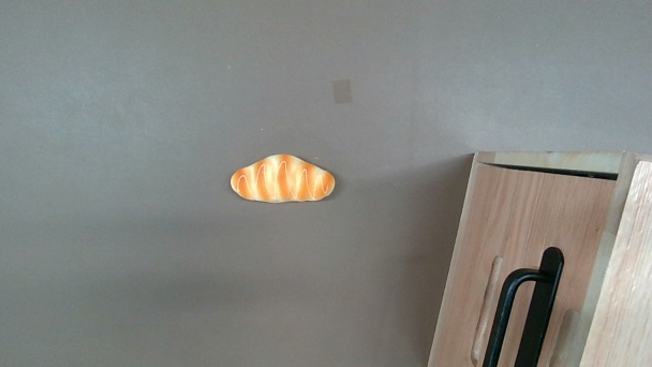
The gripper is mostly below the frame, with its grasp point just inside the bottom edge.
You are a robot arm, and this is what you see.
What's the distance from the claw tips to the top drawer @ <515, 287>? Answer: 221 millimetres
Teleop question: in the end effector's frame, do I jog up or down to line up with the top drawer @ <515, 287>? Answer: down
